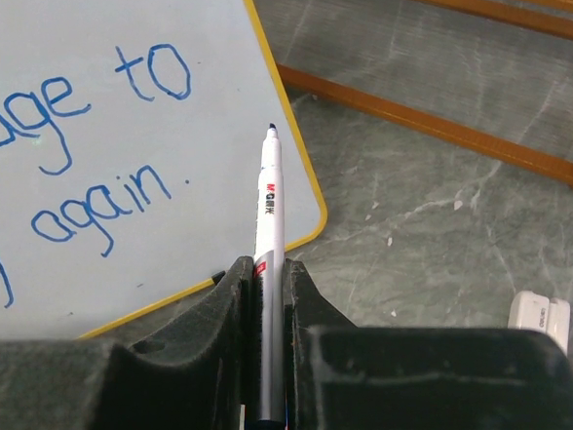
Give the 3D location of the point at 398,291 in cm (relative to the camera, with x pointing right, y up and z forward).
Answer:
(10.0, -6.8, 37.7)

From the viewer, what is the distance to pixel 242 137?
32.8cm

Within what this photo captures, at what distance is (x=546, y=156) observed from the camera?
1.272 feet

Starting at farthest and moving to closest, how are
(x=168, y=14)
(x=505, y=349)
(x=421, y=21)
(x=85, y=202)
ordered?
1. (x=421, y=21)
2. (x=85, y=202)
3. (x=168, y=14)
4. (x=505, y=349)

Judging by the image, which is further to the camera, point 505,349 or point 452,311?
point 452,311

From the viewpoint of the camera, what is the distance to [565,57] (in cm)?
44.7

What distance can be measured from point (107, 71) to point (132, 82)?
0.017 meters

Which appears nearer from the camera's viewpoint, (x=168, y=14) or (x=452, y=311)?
(x=168, y=14)

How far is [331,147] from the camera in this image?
0.446 metres

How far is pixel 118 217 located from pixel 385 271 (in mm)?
234

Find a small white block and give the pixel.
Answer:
[539, 320]

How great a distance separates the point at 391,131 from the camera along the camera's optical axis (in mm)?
444

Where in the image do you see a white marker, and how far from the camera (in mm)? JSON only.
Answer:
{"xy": [268, 205], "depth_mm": 153}

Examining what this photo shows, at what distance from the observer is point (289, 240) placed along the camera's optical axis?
1.229 feet

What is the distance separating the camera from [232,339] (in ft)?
0.304

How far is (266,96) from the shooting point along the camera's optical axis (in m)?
0.318

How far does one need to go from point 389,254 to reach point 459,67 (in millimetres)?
231

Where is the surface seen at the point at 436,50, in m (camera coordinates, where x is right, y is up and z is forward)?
(0.169, 0.186, 0.475)

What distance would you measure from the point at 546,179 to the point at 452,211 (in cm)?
9.5
